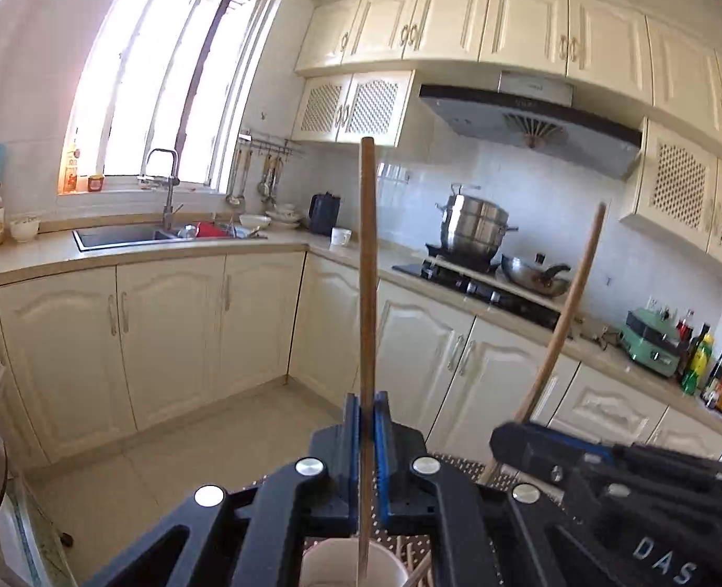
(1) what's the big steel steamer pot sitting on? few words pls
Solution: On the gas stove
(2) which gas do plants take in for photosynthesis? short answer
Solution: Carbon dioxide
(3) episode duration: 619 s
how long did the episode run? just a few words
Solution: 619 seconds
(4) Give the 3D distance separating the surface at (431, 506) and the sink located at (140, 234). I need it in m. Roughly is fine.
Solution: Roughly 1.41 m.
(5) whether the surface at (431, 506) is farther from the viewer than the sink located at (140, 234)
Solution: No.
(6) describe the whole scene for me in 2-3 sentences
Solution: A bright kitchen with cream cabinets, a counter running around the corner, and a barred window on the left. There's a sink by the window, and cookware on the stove below a dark range hood. In the foreground, black gripper jaws are around an upright wooden stick, above a light-coloured cup.
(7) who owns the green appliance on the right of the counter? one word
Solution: Unknown
